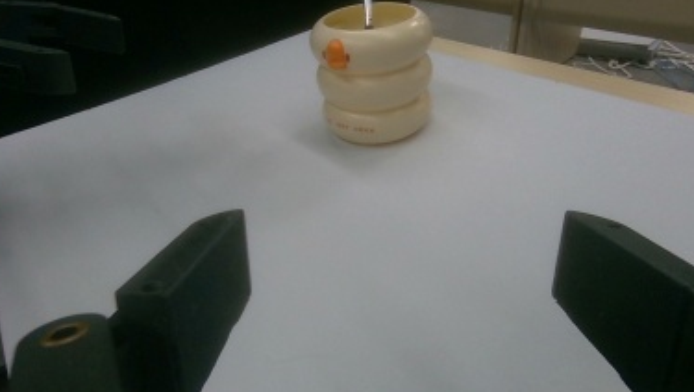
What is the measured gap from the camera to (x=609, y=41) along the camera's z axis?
6.751ft

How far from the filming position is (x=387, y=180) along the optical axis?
0.325 metres

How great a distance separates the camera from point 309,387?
7.89 inches

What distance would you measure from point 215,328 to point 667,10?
5.812ft

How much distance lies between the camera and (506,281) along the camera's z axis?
0.769 feet

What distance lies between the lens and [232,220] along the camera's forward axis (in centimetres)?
9.1

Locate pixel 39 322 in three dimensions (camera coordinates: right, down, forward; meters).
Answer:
(-0.190, 0.079, 0.255)

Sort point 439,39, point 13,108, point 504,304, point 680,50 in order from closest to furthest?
point 504,304, point 13,108, point 439,39, point 680,50

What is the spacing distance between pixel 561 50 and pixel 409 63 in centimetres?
204.7

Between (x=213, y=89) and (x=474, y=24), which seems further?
(x=474, y=24)

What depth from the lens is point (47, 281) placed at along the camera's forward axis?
0.282m

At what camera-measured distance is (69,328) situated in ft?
0.209

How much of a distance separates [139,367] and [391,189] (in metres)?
0.259

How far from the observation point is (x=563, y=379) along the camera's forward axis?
7.36 inches

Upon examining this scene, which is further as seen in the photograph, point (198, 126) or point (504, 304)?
point (198, 126)

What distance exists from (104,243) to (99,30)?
0.153 metres

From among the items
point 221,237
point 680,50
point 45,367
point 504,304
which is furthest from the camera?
point 680,50

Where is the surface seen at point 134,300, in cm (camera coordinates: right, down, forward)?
(-3.3, 1.7, 6.4)

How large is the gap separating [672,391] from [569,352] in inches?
5.95

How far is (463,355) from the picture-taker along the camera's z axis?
0.203 meters

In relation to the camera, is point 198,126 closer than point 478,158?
No

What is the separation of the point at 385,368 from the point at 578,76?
44.2 centimetres

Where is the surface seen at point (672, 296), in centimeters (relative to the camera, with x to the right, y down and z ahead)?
(5.4, 1.7, 6.4)
